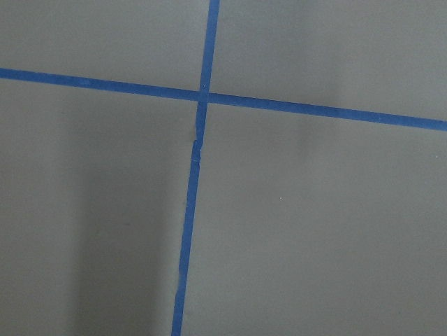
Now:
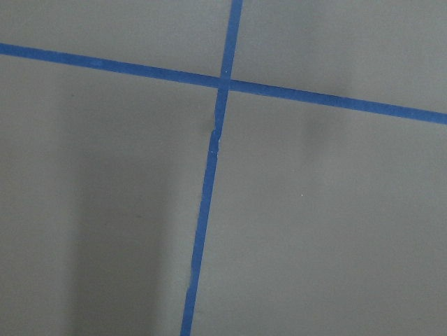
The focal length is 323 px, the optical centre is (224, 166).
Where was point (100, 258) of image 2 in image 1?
[93, 265]
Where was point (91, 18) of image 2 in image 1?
[78, 42]
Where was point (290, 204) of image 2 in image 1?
[270, 207]
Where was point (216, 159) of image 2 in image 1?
[198, 167]
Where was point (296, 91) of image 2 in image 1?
[270, 101]
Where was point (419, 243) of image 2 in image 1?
[395, 240]
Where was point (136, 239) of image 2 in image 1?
[126, 245]
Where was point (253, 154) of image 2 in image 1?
[233, 161]
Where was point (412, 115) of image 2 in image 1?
[380, 119]
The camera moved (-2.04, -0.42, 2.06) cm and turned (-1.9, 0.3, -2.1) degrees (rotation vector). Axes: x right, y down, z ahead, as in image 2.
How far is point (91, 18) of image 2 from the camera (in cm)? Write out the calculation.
In image 1: (78, 42)
Lens distortion: small
Corrected for the turn = (78, 42) rotated by (1.9, -0.3, 2.1) degrees = (79, 24)
Disparity in x = 79 - 91 = -12 px
Pixels from centre = 79 - 224 = -145 px
Depth = (focal length * move right - pixels from centre * move ahead) / disparity = (323 * (-2.04) - (-145) * 2.06) / (-12) = (-658.92 - (-298.7)) / (-12) = -360.22 / (-12) = 30.0 cm
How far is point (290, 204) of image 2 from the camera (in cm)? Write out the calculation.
In image 1: (270, 207)
Lens distortion: small
Corrected for the turn = (270, 207) rotated by (1.9, -0.3, 2.1) degrees = (267, 198)
Disparity in x = 267 - 290 = -23 px
Pixels from centre = 267 - 224 = 43 px
Depth = (focal length * move right - pixels from centre * move ahead) / disparity = (323 * (-2.04) - 43 * 2.06) / (-23) = (-658.92 - 88.58) / (-23) = -747.5 / (-23) = 32.5 cm
